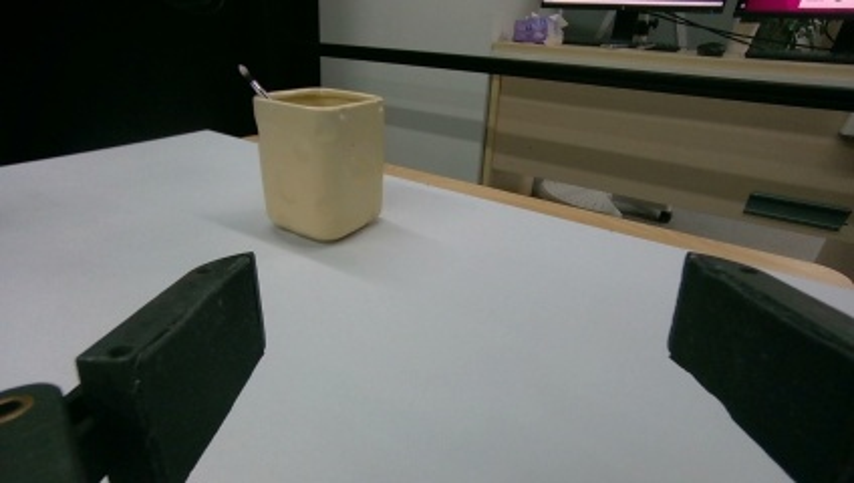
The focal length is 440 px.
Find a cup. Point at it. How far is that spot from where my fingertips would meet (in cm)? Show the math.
Where the fingertips would meet: pixel (460, 266), depth: about 11.2 cm
Cup: pixel (321, 164), depth: about 31.8 cm
Ahead = object depth - fingertip depth = 31.8 - 11.2 = 20.6 cm
Right of the fingertips: about -8.5 cm
Down from the fingertips: about -6.2 cm
Total distance = sqrt(ahead^2 + right^2 + down^2) = sqrt(20.6^2 + (-8.5)^2 + (-6.2)^2) = 23.1 cm
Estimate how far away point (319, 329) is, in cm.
25.8
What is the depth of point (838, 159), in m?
1.068
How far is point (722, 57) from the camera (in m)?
1.140
